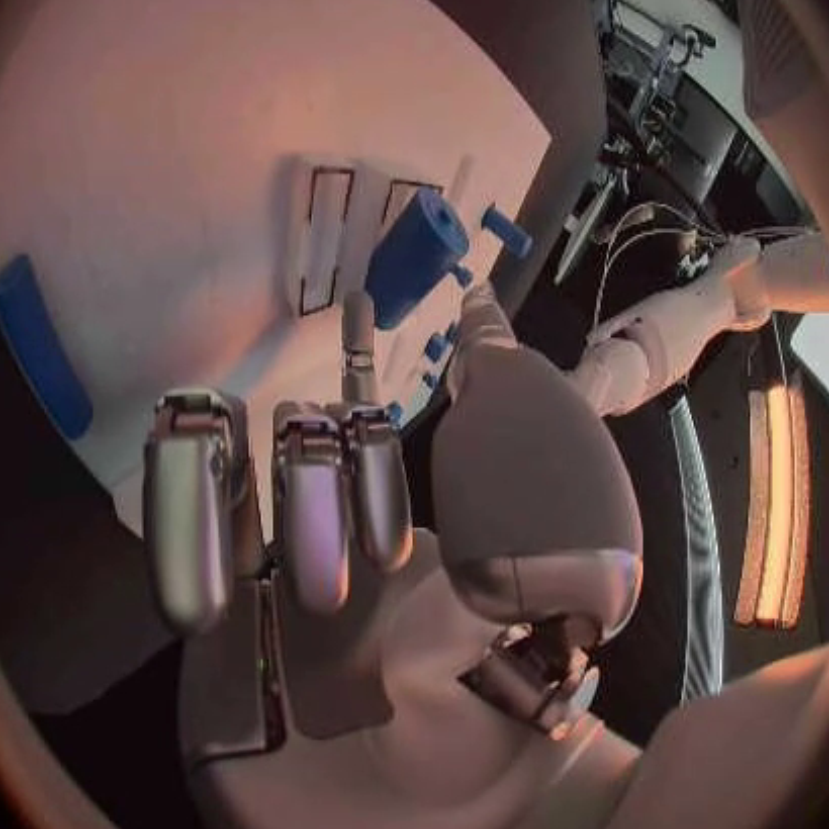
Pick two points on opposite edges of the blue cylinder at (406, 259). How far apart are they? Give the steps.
Physical span ≈ 2.8 cm
Edges: (385, 238), (433, 285)
Span in pixels = √((433 − 385)² + (285 − 238)²) = 67 px
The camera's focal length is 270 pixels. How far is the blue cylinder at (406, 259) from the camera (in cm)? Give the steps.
Distance from the camera = focal length × physical span ÷ span in pixels = 270 × 2.8 ÷ 67 = 11.3 cm
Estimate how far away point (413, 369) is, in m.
0.30
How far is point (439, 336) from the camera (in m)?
0.28
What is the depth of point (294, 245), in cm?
10.4
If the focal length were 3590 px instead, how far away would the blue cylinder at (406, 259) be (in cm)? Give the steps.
Distance from the camera = focal length × physical span ÷ span in pixels = 3590 × 2.8 ÷ 67 = 150.0 cm
